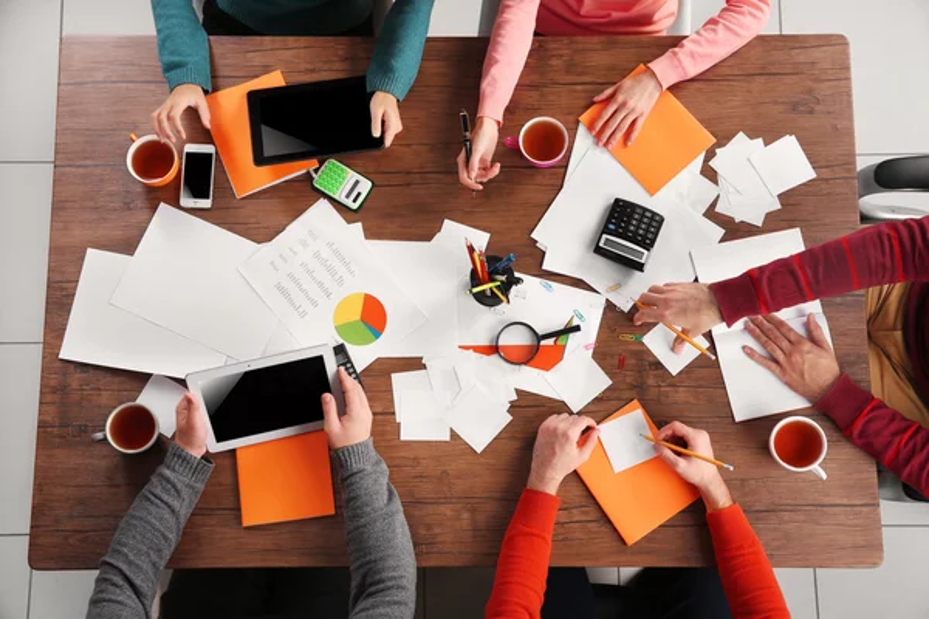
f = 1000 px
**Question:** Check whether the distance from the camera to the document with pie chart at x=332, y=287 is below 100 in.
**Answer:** yes

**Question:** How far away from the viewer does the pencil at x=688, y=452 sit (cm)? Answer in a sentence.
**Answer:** The camera sees the pencil at x=688, y=452 at a depth of 169.8 cm.

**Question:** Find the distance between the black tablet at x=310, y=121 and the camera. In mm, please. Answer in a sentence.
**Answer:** The distance from the camera to the black tablet at x=310, y=121 is 1793 mm.

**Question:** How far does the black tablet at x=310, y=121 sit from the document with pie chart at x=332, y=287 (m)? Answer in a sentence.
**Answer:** The distance separating the document with pie chart at x=332, y=287 and the black tablet at x=310, y=121 is roughly 0.299 m.

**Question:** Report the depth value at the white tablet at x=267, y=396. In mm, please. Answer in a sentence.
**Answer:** The depth of the white tablet at x=267, y=396 is 1728 mm.

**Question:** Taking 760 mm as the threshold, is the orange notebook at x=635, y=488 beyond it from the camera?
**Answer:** yes

